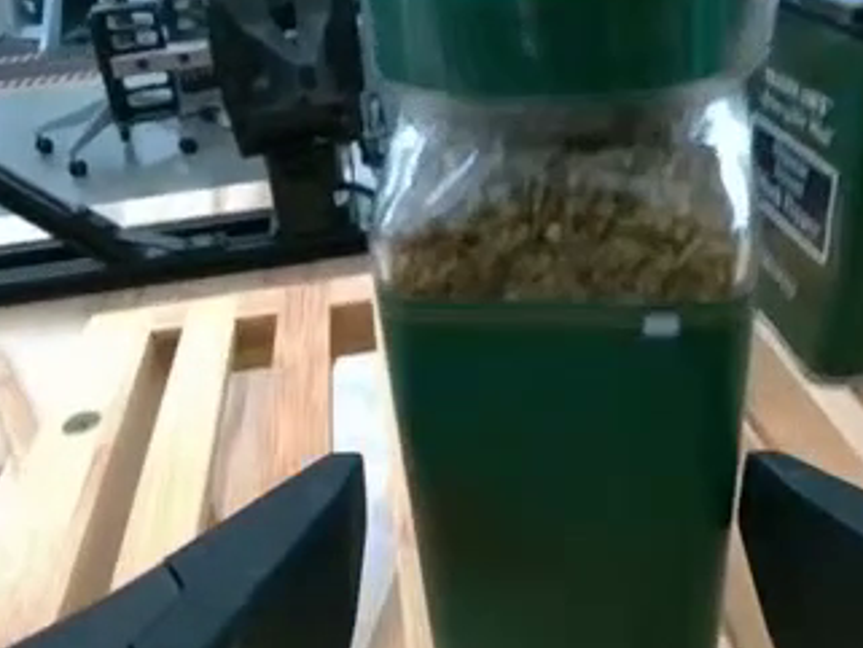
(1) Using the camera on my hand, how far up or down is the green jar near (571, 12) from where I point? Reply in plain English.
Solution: To line the gripper up with the green jar near (571, 12) in its own frame, it must move 57 mm up.
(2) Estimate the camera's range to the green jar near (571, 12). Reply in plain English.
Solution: The distance from the camera to the green jar near (571, 12) is 74 mm.
